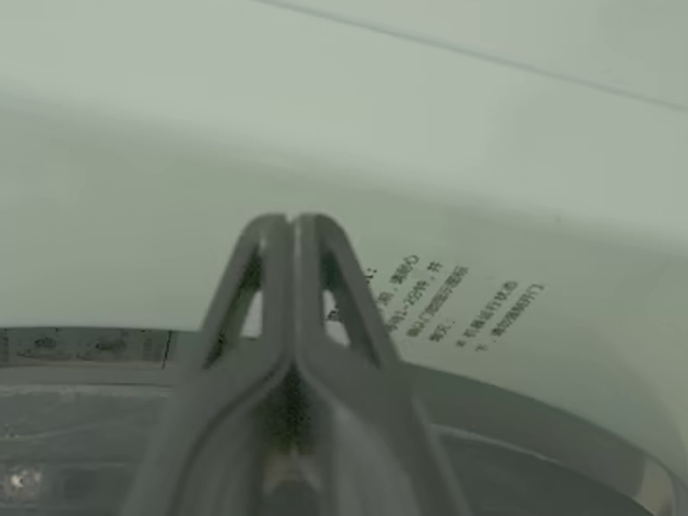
How much farther from the camera is pixel (562, 128) than pixel (295, 104), in centimeters?
Answer:
2.6
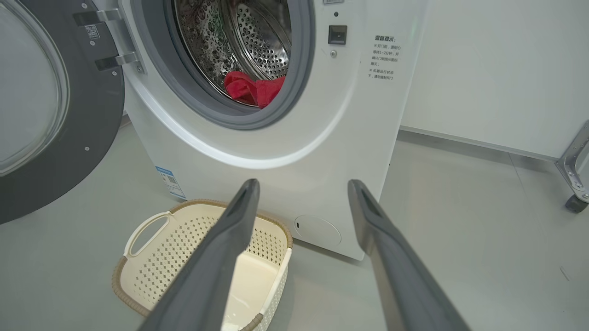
How much farther from the camera is pixel (461, 131) than pixel (484, 81), in centimeters?
Answer:
11.4
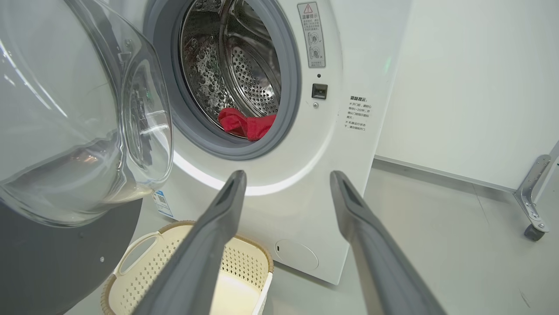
How much farther from the camera is the grey gasket near (246, 150) than pixel (157, 167), in centimeters?
Answer:
15.5
